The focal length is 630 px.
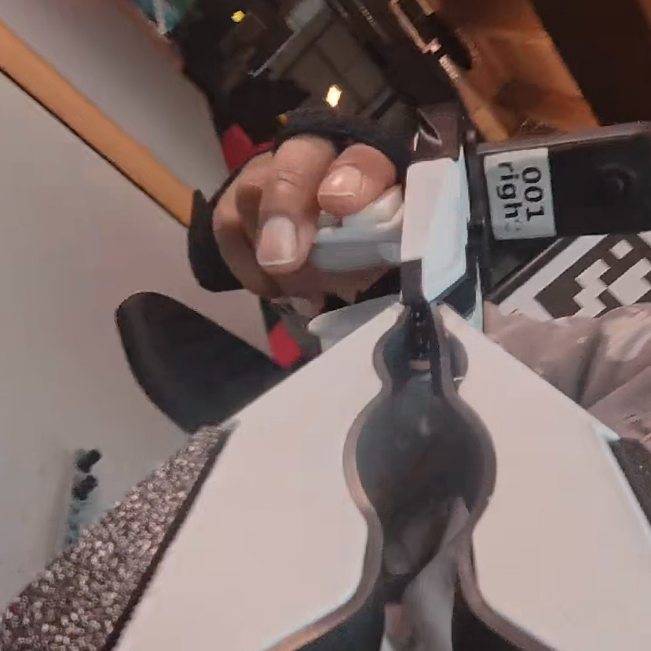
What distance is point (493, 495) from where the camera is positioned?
0.081 meters

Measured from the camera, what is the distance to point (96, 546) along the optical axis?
3.16 inches

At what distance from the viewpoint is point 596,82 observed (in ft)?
13.478

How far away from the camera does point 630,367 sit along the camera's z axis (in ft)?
1.270

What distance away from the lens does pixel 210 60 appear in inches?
180.20

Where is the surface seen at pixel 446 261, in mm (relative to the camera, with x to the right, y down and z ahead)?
(35, -16, 170)

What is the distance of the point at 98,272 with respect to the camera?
0.441 meters

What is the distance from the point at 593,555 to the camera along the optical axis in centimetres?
7.0

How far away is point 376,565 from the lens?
73 millimetres

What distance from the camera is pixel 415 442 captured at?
0.354 meters
